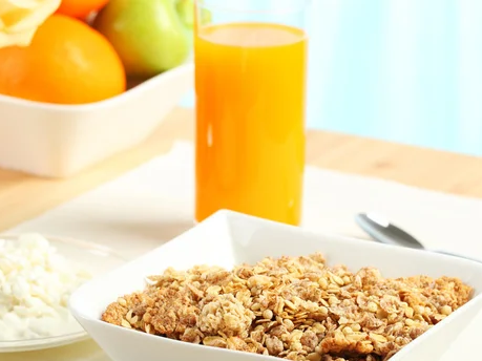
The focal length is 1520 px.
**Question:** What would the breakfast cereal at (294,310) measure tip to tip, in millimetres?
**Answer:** 156 mm

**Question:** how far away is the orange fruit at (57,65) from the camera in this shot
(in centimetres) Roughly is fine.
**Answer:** 89 cm

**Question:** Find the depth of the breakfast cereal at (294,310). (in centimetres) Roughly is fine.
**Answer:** 66 cm

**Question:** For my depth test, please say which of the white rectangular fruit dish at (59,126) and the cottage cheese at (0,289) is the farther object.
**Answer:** the white rectangular fruit dish

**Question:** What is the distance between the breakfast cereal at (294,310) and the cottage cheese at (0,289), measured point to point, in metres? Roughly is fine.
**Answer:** 0.16 m

